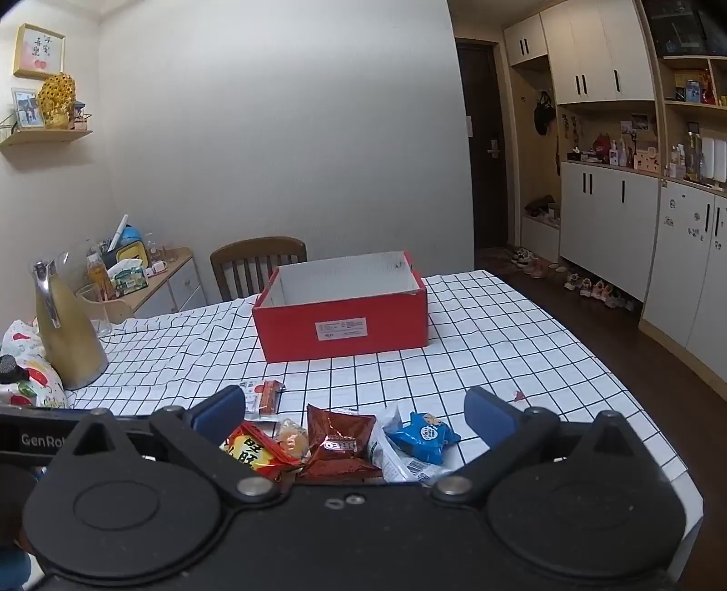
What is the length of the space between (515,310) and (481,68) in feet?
9.812

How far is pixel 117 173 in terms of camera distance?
1147mm

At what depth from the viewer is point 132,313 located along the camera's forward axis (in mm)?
826

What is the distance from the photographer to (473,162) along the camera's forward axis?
2.795 metres

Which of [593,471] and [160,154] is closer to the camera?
[593,471]

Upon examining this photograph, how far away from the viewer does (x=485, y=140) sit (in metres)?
2.716

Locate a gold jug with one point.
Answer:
(68, 337)

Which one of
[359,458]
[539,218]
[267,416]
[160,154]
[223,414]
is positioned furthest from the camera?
[539,218]

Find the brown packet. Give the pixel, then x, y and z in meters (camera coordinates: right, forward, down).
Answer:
(341, 446), at (-0.014, 0.314, 0.134)

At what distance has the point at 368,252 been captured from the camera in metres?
1.461

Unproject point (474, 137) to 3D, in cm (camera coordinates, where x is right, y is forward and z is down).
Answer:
(108.9, 270.0, -158.3)

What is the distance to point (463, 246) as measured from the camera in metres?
1.499

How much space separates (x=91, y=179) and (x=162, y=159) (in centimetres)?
33.3

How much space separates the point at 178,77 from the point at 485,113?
8.677ft

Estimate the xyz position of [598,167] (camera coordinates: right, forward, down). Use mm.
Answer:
(1639, 1700, -963)

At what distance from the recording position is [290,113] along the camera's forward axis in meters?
1.177

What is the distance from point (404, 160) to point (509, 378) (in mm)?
1127

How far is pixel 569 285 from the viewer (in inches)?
86.84

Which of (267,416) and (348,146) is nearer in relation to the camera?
(267,416)
